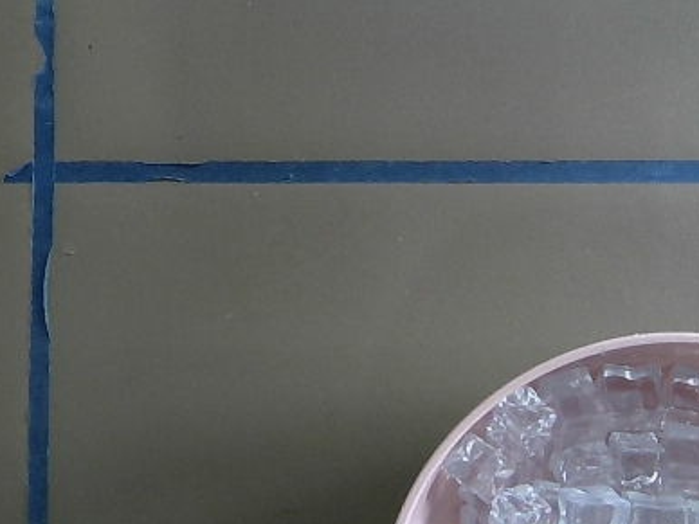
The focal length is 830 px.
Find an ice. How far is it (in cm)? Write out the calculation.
Pixel: (636, 451)
Edge pixels: (632, 489), (635, 432)
Size in the image = √((635 - 632)² + (489 - 432)²) = 57 px
Physical size ≈ 2.2 cm
Depth = focal length · physical size / size in the image = 830 · 2.2 / 57 = 32.0 cm
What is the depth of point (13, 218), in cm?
38.5
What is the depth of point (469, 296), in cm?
37.7
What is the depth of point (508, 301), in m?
0.38
